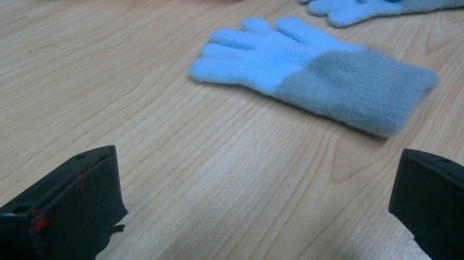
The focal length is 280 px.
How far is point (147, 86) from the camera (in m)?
0.175
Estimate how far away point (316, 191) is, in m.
0.126
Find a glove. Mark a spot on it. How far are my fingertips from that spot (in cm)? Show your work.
Where the fingertips would meet: at (253, 166), depth ≈ 11.4 cm
Glove: at (333, 77), depth ≈ 15.1 cm
Ahead = object depth - fingertip depth = 15.1 - 11.4 = 3.7 cm
Right of the fingertips ≈ 4.7 cm
Down from the fingertips ≈ -4.6 cm
Distance = sqrt(ahead^2 + right^2 + down^2) = sqrt(3.7^2 + 4.7^2 + (-4.6)^2) = 7.5 cm
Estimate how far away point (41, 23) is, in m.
0.232
